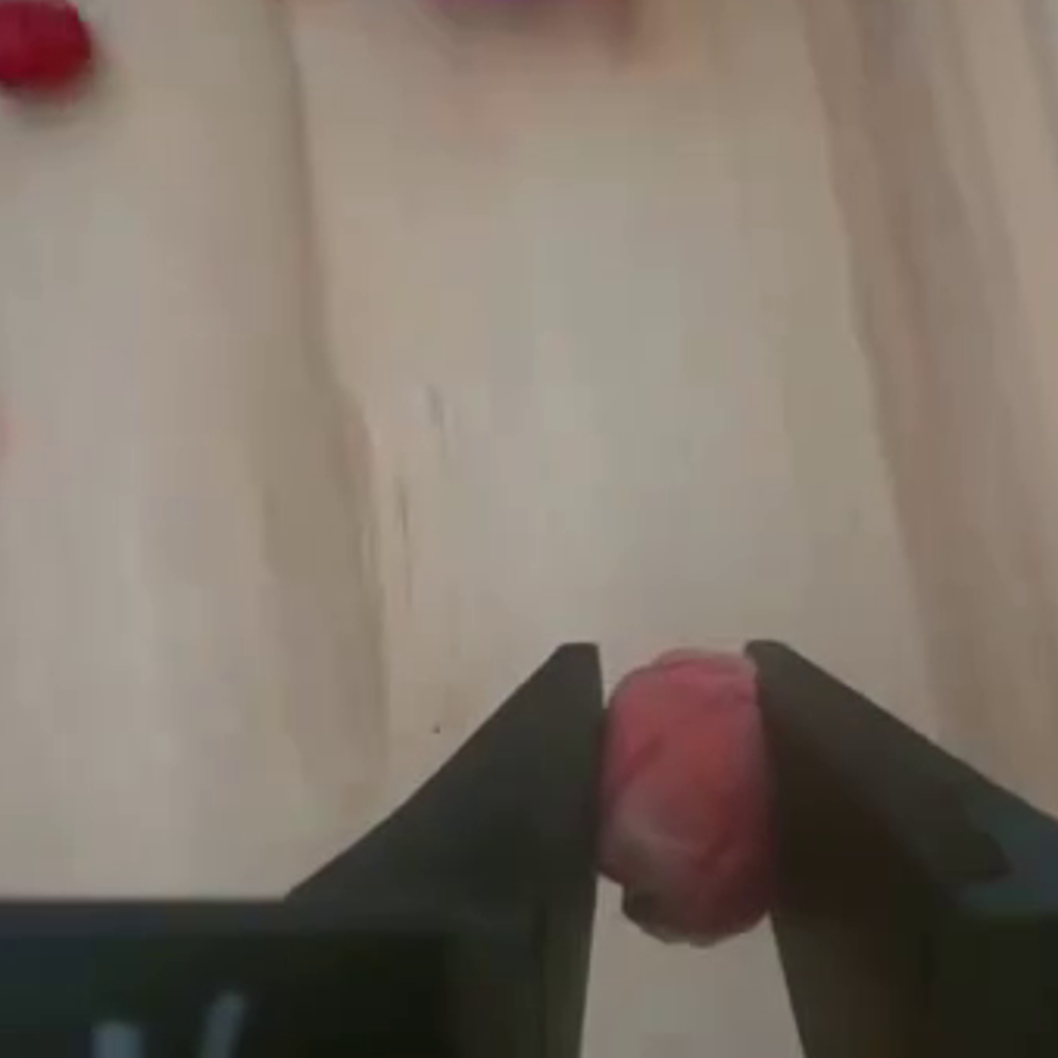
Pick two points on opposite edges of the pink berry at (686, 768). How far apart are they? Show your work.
True size ≈ 2.7 cm
Endpoints: (686, 650), (686, 940)
Apparent size = 940 - 650 = 290 px
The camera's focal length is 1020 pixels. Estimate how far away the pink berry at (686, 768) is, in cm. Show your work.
Distance = focal length · true size / apparent size = 1020 · 2.7 / 290 = 9.5 cm
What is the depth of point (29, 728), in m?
0.214
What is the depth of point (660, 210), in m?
0.221
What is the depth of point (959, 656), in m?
0.206
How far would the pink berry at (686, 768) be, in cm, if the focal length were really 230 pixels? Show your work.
Distance = focal length · true size / apparent size = 230 · 2.7 / 290 = 2.1 cm
